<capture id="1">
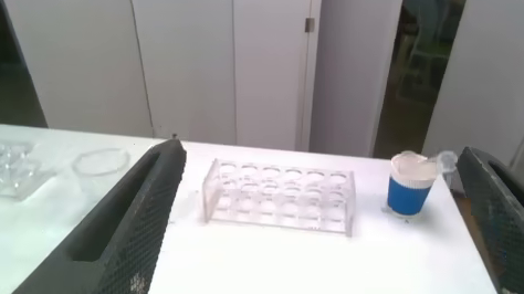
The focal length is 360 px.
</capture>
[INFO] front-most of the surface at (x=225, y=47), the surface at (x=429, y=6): surface at (x=225, y=47)
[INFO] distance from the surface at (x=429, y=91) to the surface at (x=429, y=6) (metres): 0.62
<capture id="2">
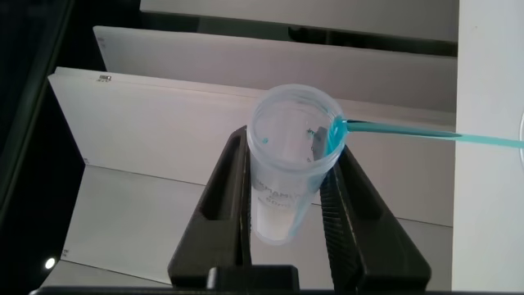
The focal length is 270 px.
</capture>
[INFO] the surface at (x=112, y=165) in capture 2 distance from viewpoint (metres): 1.07
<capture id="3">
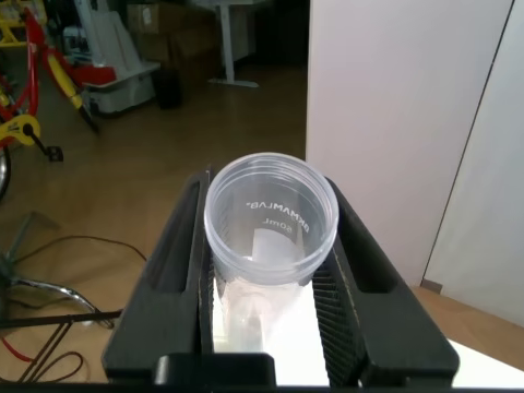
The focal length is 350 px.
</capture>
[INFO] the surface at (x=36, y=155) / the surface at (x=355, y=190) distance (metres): 2.27
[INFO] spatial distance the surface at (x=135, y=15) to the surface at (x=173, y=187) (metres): 1.92
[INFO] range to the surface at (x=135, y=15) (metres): 2.92
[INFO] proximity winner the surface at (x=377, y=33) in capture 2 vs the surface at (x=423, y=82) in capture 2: surface at (x=423, y=82) in capture 2
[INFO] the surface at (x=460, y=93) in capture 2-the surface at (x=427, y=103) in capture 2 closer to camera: surface at (x=460, y=93) in capture 2
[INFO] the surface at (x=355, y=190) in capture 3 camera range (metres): 1.00
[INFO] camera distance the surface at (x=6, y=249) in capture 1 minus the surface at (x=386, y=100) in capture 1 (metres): -2.16
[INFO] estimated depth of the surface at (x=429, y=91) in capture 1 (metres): 2.75
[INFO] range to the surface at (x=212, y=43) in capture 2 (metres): 0.99
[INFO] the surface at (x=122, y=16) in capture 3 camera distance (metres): 2.93
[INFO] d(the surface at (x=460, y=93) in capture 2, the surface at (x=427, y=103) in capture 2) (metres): 0.78
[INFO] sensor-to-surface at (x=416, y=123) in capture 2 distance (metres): 0.76
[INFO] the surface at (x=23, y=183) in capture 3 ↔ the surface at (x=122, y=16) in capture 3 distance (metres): 1.75
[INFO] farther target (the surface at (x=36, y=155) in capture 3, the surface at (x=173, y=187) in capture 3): surface at (x=36, y=155) in capture 3
